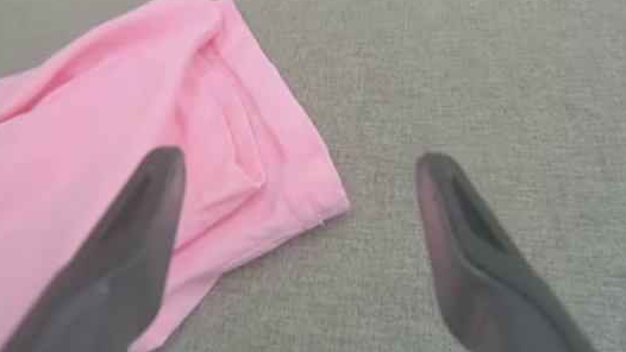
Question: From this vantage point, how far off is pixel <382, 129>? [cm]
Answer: 23.9

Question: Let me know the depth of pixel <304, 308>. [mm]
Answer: 195

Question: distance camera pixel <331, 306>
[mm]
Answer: 194

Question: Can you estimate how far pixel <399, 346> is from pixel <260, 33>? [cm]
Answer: 17.2

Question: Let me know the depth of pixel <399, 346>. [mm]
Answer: 184

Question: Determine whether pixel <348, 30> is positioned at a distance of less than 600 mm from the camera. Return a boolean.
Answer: true

